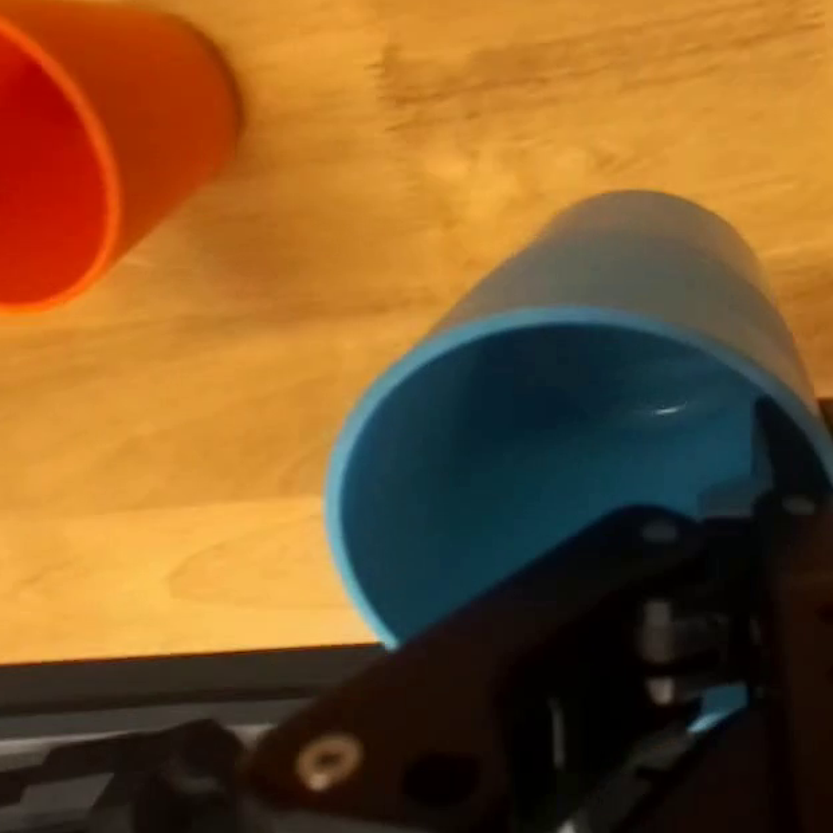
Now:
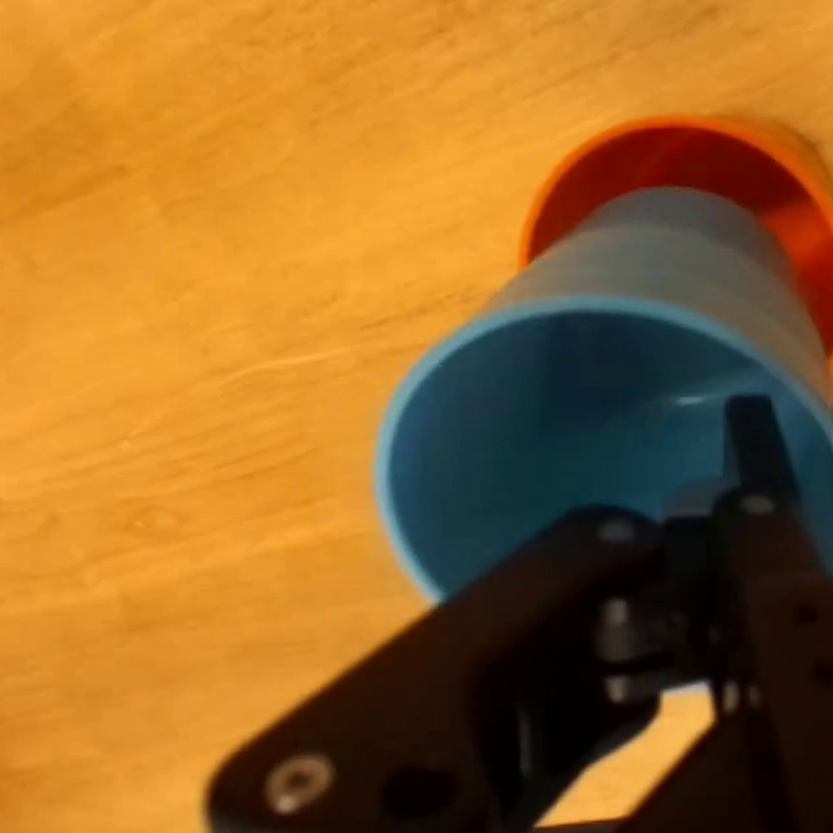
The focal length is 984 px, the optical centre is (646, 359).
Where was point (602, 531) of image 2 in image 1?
on the gripper
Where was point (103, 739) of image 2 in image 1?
out of view
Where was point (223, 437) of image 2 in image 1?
out of view
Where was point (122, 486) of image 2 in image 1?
out of view
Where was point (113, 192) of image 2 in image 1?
out of view
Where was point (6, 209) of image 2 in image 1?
out of view
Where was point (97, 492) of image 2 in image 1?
out of view
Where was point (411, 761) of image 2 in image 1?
on the gripper
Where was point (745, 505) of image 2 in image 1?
on the gripper
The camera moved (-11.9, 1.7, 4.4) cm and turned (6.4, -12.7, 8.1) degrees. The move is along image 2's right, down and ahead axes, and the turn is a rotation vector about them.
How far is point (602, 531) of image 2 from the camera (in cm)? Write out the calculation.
In image 1: it moves with the camera, so can't triangulate
Estimated depth ≈ 11.9 cm
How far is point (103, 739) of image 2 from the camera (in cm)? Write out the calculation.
In image 1: out of view, so can't triangulate
Estimated depth ≈ 48.0 cm
